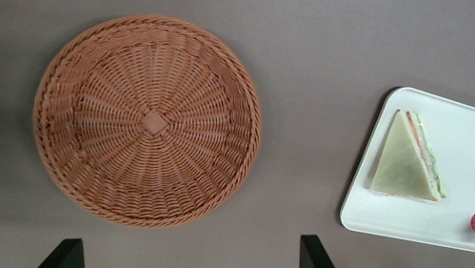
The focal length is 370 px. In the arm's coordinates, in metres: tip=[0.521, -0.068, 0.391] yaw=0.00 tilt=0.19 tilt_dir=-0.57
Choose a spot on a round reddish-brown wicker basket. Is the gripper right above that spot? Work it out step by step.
Round reddish-brown wicker basket: pixel (148, 113)
Spot straight below the gripper: (187, 86)
Gap right in the image ≈ -0.057 m
Gap up in the image ≈ -0.036 m
Image right, in the arm's axes = (cos(yaw), sin(yaw)) = (cos(0.00), sin(0.00)) = (1.000, 0.000)
Image up, in the arm's axes = (-sin(yaw), cos(yaw)) = (0.000, 1.000)
Move = gap right * image right + gap up * image up = -0.057 * (1.000, 0.000) + (-0.036) * (0.000, 1.000) = (-0.057, -0.036) m
Target = tip + move = (0.521, -0.068) + (-0.057, -0.036) = (0.464, -0.104) m
Distance to move = sqrt((-0.057)^2 + (-0.036)^2) = 0.067 m
Lined up (within 0.02 m)? 0.067 >= 0.02, so no
